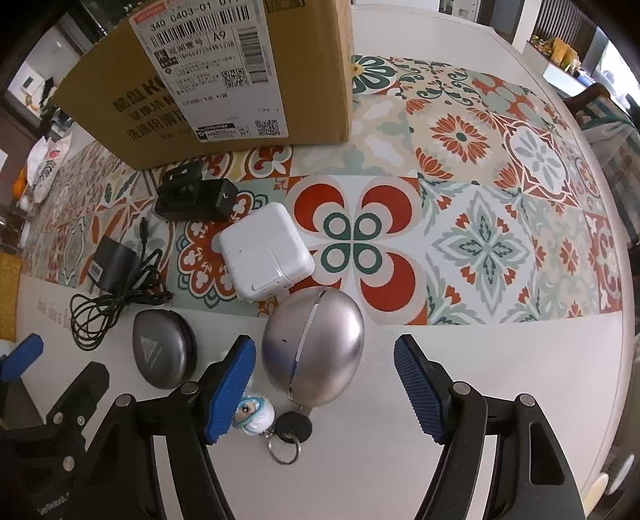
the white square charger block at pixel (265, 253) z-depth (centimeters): 12
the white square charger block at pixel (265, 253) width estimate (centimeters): 4
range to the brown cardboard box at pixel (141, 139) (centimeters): 15
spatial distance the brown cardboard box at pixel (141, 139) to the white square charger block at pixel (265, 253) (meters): 0.17
